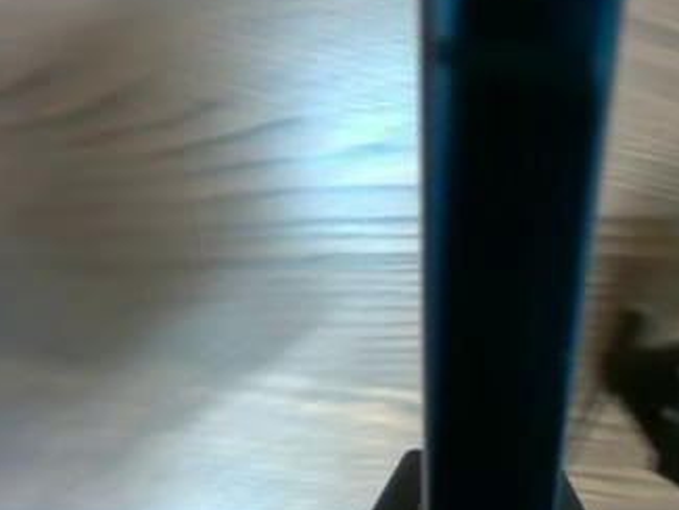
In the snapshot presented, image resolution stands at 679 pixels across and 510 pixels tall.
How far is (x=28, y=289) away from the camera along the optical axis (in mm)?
306

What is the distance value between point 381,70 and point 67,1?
13.0 cm

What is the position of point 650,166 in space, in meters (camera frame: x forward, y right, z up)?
(0.344, 0.167, 0.048)

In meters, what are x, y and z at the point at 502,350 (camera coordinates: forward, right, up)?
(0.051, 0.013, -0.007)

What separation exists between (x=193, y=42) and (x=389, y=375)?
0.177 meters

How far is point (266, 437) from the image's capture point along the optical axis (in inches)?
13.18

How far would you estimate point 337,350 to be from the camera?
33.3 centimetres

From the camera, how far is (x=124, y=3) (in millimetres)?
292

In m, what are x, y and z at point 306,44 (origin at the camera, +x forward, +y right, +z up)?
(0.306, -0.014, 0.093)

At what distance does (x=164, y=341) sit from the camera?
319mm

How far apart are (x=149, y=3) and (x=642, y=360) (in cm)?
28.5

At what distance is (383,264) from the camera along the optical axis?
1.081 feet

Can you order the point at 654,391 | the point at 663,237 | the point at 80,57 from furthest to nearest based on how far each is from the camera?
the point at 663,237 > the point at 654,391 > the point at 80,57

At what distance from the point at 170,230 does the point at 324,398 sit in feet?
0.350

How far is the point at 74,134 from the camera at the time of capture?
0.298 meters

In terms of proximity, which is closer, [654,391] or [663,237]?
[654,391]

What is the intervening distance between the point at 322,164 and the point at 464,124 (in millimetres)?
275

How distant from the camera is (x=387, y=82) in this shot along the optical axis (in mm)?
315

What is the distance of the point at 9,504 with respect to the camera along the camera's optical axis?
321 mm

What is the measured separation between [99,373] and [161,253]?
0.193 feet

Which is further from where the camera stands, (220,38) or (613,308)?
(613,308)

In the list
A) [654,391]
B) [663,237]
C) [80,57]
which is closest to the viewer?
[80,57]
